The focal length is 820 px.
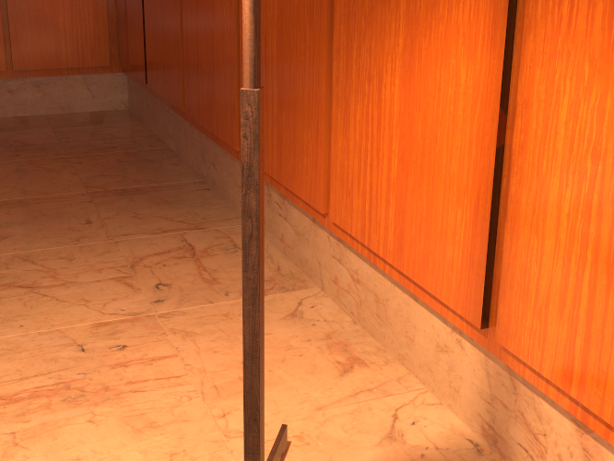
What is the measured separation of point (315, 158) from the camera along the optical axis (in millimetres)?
2398

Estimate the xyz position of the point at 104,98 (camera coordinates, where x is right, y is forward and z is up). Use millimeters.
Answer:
(-1306, 5205, 854)

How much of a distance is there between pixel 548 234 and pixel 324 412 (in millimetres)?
743

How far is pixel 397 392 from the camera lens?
204 cm

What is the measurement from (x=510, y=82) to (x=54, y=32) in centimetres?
396

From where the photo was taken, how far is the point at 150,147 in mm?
4312

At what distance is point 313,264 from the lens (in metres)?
2.65

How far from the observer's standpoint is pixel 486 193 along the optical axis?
163 cm

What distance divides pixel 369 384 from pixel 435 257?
0.42 meters

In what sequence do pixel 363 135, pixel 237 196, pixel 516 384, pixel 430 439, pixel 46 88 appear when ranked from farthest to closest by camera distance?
pixel 46 88 > pixel 237 196 > pixel 363 135 > pixel 430 439 > pixel 516 384

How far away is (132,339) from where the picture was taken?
2.27 m

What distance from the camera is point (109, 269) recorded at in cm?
274

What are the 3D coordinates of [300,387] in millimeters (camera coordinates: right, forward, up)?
(-18, 2047, -389)

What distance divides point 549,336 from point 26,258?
1929 millimetres

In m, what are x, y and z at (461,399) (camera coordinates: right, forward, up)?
(0.36, 1.92, -0.39)

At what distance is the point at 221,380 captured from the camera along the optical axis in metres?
2.07

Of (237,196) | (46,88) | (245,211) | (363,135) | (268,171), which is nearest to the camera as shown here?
(245,211)

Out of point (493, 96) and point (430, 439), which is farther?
point (430, 439)

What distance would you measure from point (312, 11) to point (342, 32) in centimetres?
20

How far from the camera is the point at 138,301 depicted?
2.50m

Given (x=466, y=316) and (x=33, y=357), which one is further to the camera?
(x=33, y=357)

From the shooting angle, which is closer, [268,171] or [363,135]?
[363,135]

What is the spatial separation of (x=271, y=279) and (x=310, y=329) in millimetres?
374
